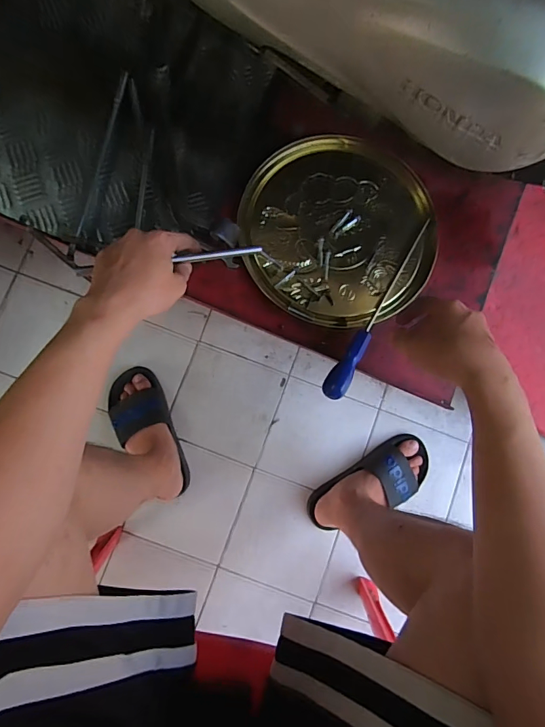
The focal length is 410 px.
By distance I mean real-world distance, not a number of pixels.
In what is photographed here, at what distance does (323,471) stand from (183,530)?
0.298m

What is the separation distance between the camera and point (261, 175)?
56.4 centimetres

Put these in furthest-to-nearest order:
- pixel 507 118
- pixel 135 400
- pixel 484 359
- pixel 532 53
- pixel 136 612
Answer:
pixel 135 400, pixel 136 612, pixel 484 359, pixel 507 118, pixel 532 53

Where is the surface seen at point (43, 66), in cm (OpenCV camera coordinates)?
(-32.6, -42.3, 59.0)

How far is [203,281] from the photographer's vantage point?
531 mm

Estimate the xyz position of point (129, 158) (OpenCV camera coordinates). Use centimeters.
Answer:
(-19.3, -27.7, 56.0)

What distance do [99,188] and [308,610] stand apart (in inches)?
31.52

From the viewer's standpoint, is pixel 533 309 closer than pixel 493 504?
No

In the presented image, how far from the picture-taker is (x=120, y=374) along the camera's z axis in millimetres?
829

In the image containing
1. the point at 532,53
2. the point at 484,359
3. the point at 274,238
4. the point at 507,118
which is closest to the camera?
the point at 532,53

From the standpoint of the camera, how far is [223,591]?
802 millimetres

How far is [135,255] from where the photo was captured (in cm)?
39.0

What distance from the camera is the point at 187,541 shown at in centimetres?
81.1

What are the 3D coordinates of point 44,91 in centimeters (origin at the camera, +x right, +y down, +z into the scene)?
(-32.1, -38.3, 58.3)

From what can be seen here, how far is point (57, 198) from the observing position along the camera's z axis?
0.550m

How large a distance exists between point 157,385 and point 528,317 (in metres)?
0.737

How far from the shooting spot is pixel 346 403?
2.807ft

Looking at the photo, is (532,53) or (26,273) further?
(26,273)

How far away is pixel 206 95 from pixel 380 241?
1.052 ft

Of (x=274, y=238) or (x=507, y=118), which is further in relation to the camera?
(x=274, y=238)

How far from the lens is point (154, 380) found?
82.7cm

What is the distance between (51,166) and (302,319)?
15.54 inches

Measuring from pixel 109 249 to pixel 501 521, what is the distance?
0.413 metres
